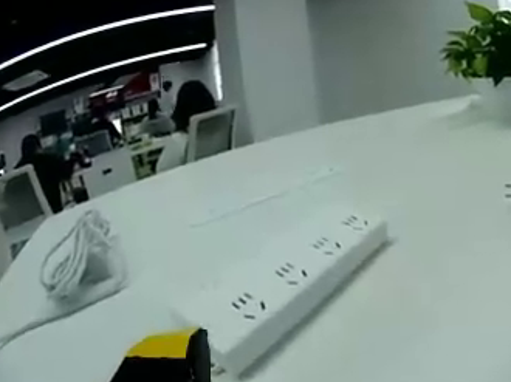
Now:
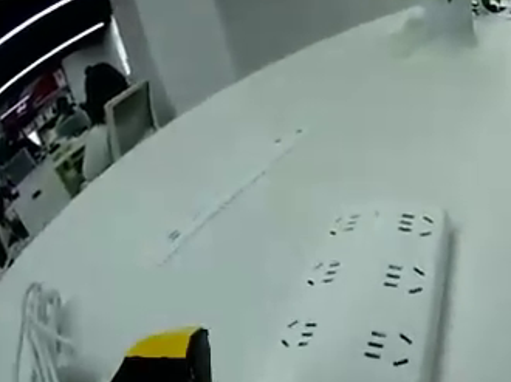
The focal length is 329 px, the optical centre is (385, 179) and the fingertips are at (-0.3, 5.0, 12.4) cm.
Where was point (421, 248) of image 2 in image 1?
[349, 235]
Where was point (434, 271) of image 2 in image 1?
[349, 249]
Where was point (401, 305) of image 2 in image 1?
[314, 257]
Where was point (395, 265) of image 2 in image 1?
[325, 238]
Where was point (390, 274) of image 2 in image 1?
[319, 241]
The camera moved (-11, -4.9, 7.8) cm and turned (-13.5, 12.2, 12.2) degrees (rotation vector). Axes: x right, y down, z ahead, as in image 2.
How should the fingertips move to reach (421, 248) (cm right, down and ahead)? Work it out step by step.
In image 1: (349, 235)
Lens distortion: small
Without the rotation = (349, 235) rotated by (13.5, -12.2, -12.2) degrees = (282, 172)
Disparity in x = 282 - 421 = -139 px
Pixels from centre = 282 - 385 = -103 px
Depth = (focal length · move right - pixels from centre · move ahead) / disparity = (329 · (-11) - (-103) · 7.8) / (-139) = (-3619 - (-803.4)) / (-139) = -2815.6 / (-139) = 20.3 cm
Right of the camera = (x - centre x) · depth / focal length = (421 - 385) · 20.3 / 329 = 2.2 cm
Down from the camera = (y - centre y) · depth / focal length = (248 - 179) · 20.3 / 329 = 4.3 cm
Offset = (right, down, depth) - fingertips = (2.2, 4.3, 20.3) - (-0.3, 5.0, 12.4) = (2.5, -0.7, 7.9) cm
Between the fingers? no
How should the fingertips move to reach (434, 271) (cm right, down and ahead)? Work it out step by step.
In image 1: (349, 249)
Lens distortion: small
Without the rotation = (349, 249) rotated by (13.5, -12.2, -12.2) degrees = (285, 186)
Disparity in x = 285 - 434 = -149 px
Pixels from centre = 285 - 385 = -100 px
Depth = (focal length · move right - pixels from centre · move ahead) / disparity = (329 · (-11) - (-100) · 7.8) / (-149) = (-3619 - (-780)) / (-149) = -2839 / (-149) = 19.1 cm
Right of the camera ≈ 2.9 cm
Down from the camera ≈ 5.5 cm
Offset = (right, down, depth) - fingertips = (2.9, 5.5, 19.1) - (-0.3, 5.0, 12.4) = (3.2, 0.5, 6.7) cm
Between the fingers? no
